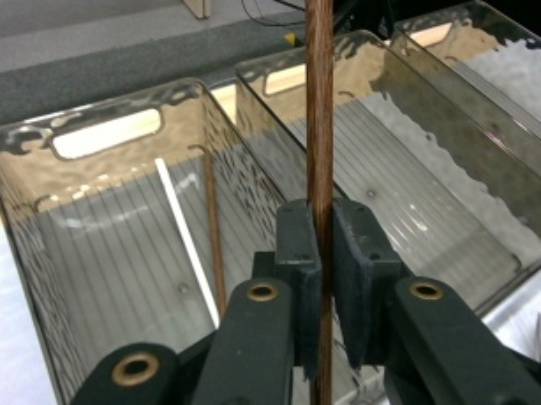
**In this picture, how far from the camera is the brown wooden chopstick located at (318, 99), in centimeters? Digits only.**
9.5

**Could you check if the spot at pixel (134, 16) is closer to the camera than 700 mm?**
No

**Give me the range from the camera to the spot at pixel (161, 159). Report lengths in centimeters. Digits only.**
34.8

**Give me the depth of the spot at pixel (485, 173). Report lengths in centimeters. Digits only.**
32.1

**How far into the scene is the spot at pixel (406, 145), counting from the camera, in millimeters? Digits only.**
390

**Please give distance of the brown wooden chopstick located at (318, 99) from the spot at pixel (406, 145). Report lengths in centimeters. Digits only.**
32.4

